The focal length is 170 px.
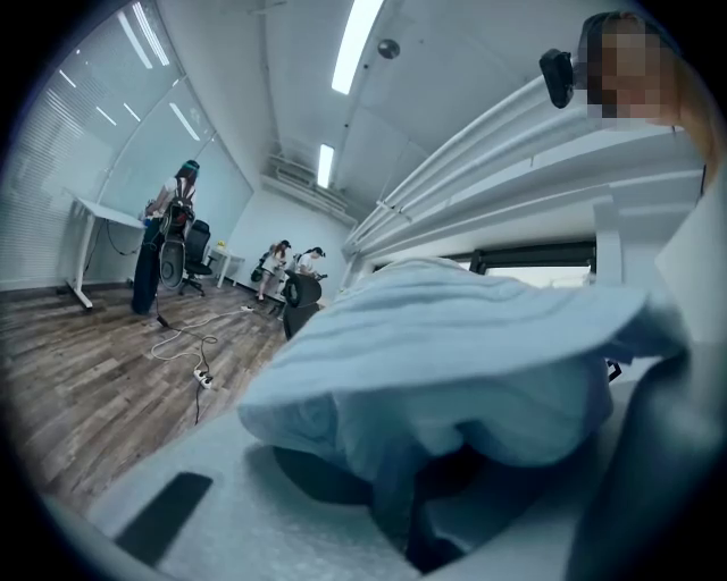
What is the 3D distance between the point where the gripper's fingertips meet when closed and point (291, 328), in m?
0.528

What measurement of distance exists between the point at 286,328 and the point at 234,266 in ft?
14.608

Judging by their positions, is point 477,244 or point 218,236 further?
point 218,236

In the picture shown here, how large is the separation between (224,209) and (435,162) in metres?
4.053

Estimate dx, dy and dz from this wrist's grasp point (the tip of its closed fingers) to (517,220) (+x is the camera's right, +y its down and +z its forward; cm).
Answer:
(89.0, -48.0, 70.1)

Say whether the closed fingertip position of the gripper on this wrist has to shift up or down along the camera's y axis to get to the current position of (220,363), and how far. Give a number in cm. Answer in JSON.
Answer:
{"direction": "down", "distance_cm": 59.0}

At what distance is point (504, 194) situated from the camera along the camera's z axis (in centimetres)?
90.6

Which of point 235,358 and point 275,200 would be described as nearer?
point 235,358

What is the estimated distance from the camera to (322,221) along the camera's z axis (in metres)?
4.371

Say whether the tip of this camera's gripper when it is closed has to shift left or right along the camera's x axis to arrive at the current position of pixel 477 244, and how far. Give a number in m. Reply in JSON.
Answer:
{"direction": "right", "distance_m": 0.905}

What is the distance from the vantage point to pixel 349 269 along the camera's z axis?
4241 millimetres

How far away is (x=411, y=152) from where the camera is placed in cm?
212.9

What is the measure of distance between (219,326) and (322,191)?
3.677m

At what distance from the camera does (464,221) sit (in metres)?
1.285

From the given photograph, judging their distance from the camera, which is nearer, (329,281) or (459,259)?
(459,259)

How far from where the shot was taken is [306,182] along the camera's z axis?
3.580 m

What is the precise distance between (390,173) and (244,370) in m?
3.544

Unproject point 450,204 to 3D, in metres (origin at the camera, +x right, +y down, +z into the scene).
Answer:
(0.700, -0.745, 1.318)

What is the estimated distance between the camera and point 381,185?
3195mm

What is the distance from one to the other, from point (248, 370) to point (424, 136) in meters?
3.317

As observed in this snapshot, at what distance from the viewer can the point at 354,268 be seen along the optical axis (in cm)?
428.1

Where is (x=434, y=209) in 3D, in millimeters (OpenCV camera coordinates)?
(632, -793, 1523)

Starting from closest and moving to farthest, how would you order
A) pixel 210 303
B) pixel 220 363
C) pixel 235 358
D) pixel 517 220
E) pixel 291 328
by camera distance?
pixel 291 328 < pixel 517 220 < pixel 220 363 < pixel 235 358 < pixel 210 303

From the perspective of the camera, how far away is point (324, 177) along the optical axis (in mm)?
2894

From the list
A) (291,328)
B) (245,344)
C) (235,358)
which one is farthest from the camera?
(245,344)

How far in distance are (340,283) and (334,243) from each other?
3.588 ft

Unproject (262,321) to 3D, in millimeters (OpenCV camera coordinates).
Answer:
(-1768, 517, 2574)
